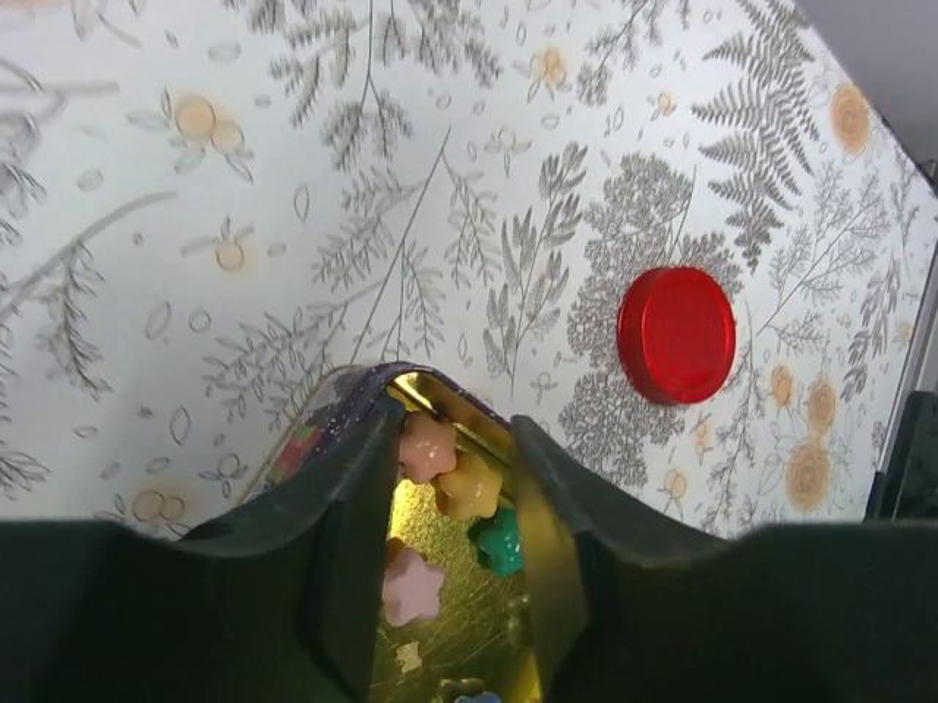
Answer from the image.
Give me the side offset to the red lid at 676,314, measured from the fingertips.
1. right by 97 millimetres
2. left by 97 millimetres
1

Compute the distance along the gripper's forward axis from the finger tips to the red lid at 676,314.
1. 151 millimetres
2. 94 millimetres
2

